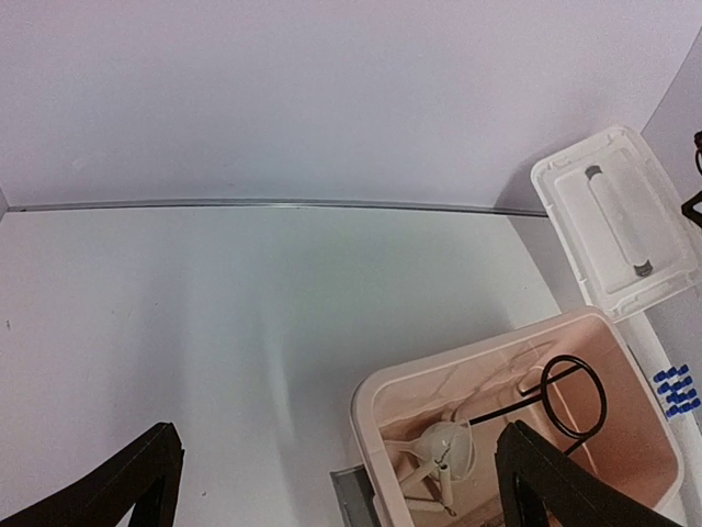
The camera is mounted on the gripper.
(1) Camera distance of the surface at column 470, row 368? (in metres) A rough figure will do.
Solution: 0.28m
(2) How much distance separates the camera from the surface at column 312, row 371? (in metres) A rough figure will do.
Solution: 0.38m
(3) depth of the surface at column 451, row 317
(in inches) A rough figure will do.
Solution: 18in
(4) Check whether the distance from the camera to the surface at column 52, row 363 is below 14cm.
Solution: no
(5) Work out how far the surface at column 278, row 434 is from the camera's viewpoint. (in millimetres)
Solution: 329mm
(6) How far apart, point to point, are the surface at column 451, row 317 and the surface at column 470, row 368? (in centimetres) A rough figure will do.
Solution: 19cm
